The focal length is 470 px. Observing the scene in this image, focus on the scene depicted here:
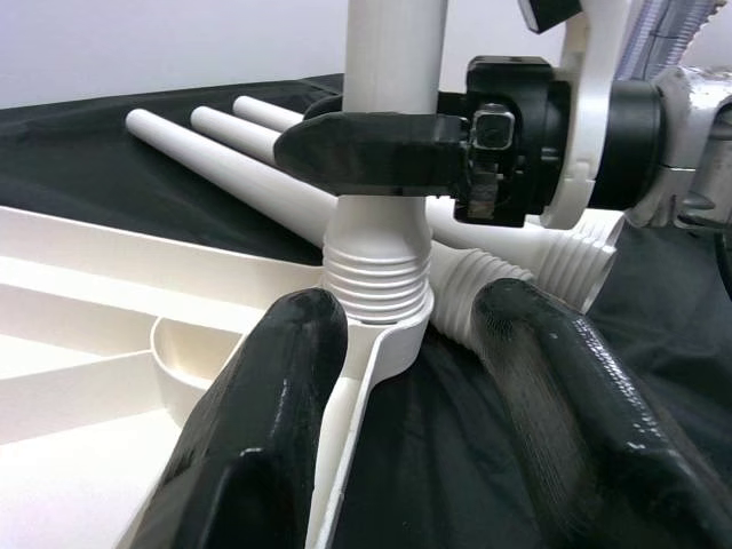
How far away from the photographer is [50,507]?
16.3 centimetres

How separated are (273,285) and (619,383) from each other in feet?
0.66

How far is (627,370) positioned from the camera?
0.213 ft

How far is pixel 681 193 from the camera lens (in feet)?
0.51

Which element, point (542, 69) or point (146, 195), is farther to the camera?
point (146, 195)

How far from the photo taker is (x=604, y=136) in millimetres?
144

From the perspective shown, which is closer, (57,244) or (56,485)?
(56,485)

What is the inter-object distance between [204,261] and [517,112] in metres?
0.18

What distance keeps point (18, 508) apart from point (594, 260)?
0.27m

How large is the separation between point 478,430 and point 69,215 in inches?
12.43

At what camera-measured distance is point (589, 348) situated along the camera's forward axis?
0.219 ft

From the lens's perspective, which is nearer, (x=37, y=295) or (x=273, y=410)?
(x=273, y=410)

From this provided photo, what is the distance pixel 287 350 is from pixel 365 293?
0.450 feet

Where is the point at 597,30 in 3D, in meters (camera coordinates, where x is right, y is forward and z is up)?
(0.067, 0.135, 0.071)

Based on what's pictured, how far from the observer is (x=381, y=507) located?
0.18 meters

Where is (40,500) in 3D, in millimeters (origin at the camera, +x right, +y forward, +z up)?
(-116, 165, -80)

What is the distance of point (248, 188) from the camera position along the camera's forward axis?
1.118 ft

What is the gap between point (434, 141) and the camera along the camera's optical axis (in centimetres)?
14.7

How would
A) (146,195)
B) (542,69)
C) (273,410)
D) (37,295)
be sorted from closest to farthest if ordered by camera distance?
(273,410) → (542,69) → (37,295) → (146,195)

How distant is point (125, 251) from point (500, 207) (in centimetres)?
20.5

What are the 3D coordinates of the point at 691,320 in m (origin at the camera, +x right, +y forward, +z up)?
(0.223, 0.320, -0.032)

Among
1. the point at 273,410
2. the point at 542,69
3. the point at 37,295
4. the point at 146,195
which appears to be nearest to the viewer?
the point at 273,410

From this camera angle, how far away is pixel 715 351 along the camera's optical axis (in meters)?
0.30
